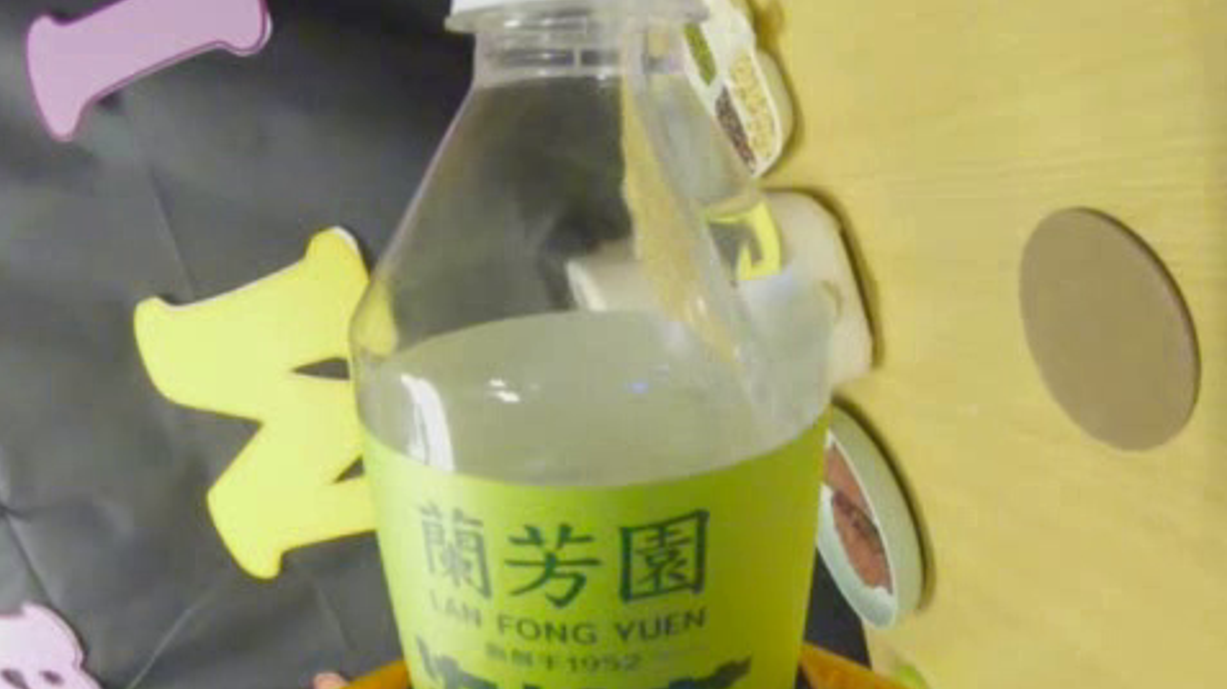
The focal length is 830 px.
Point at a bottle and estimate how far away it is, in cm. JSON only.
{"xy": [592, 386], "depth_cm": 8.4}
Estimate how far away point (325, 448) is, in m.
0.774
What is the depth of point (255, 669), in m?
0.823
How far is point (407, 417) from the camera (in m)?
0.086
